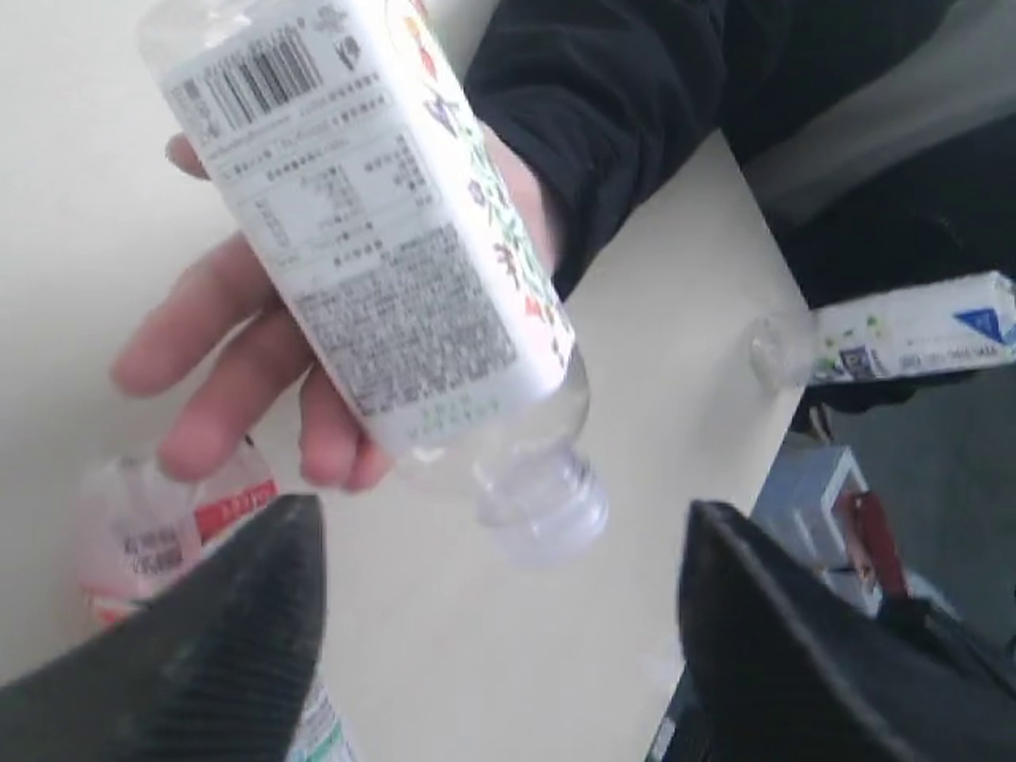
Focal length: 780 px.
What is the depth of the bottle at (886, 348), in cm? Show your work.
Physical size ≈ 6.1 cm
Opposite edges: (877, 294), (891, 378)
Size in the image = sqrt((891 - 877)^2 + (378 - 294)^2) = 85 px
Depth = focal length * physical size / size in the image = 780 * 6.1 / 85 = 56.0 cm
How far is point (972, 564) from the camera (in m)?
2.641
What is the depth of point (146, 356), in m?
0.190
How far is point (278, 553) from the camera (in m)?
0.096
